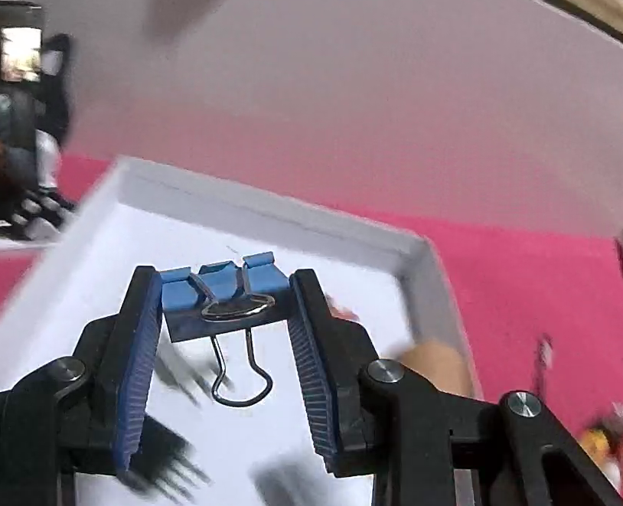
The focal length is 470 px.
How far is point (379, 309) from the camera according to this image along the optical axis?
352mm

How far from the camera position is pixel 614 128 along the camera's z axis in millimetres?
485

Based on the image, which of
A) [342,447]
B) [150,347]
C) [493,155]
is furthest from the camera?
[493,155]

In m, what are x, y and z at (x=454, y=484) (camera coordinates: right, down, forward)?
(0.022, 0.034, 0.060)

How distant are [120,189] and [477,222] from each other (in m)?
0.380

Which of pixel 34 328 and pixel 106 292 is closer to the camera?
pixel 34 328

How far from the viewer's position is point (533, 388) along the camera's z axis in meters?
0.331

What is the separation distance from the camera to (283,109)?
0.391 meters

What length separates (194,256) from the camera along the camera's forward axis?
33.3cm

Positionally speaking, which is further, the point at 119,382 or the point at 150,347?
the point at 150,347

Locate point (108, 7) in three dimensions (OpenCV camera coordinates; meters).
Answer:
(-0.154, -0.189, 0.304)

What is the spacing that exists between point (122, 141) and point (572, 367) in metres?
0.443

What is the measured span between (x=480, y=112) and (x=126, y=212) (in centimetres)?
34.2

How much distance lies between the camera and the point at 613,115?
0.474 metres

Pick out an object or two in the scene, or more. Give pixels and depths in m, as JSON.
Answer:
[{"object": "blue binder clip", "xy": [221, 295], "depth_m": 0.115}, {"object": "white tray", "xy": [412, 260], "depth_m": 0.384}]

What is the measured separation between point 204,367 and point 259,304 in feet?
0.527

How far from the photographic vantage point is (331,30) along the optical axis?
35.6 centimetres

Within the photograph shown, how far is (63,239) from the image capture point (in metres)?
0.247
